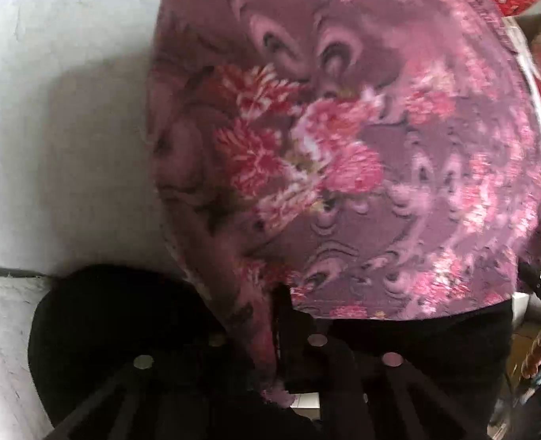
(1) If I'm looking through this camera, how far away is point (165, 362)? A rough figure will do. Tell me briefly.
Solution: The distance between the lens and point (165, 362) is 7 cm.
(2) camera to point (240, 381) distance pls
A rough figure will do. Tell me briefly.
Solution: The distance from the camera to point (240, 381) is 7 cm.
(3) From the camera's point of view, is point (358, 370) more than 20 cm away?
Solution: nope
